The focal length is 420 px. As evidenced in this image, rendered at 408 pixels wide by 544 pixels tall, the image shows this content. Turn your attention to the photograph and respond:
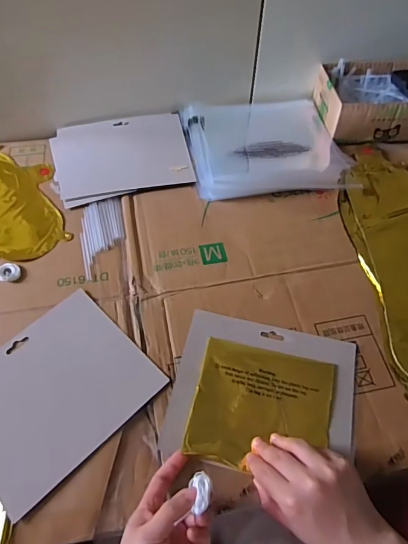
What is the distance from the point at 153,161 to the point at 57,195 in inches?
6.15

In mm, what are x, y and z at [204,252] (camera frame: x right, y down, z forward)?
(0, -27, 569)

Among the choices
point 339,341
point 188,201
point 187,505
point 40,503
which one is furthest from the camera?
point 188,201

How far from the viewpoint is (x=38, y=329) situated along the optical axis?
1.652ft

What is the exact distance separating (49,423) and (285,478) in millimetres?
248

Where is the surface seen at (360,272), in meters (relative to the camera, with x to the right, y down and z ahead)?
(0.207, 0.000, 0.555)

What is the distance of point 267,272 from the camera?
21.77 inches

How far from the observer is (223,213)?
2.012 feet

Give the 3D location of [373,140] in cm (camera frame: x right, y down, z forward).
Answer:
(28.1, -21.8, 69.6)

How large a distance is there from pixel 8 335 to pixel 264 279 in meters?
0.323

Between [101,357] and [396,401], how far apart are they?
33.8 cm

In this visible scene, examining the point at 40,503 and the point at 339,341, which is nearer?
the point at 40,503

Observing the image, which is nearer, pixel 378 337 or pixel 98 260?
pixel 378 337

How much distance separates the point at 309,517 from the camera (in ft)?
1.160

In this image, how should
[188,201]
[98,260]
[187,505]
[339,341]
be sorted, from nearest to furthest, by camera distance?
[187,505] → [339,341] → [98,260] → [188,201]

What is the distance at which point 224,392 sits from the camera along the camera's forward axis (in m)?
0.459

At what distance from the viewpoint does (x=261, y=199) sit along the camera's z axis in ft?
2.071

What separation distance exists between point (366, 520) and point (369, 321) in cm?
22.8

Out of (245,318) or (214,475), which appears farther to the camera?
(245,318)

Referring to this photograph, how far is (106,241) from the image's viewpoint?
57.7 cm

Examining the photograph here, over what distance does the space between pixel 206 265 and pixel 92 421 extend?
0.236 m

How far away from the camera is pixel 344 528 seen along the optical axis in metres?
0.354

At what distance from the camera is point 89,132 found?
70.7cm
